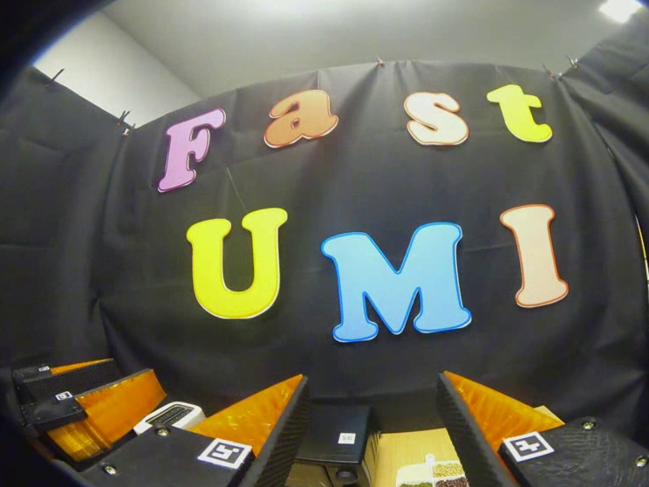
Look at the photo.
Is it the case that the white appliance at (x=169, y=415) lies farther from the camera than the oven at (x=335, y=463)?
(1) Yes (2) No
(1)
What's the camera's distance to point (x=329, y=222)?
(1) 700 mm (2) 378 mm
(1)
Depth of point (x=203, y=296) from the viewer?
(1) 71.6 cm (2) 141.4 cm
(1)
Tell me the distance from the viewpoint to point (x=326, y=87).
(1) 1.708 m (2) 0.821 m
(2)
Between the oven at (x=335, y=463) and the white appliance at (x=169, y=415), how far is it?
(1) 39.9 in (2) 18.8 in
(2)
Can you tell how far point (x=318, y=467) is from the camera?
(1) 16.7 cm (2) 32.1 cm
(2)
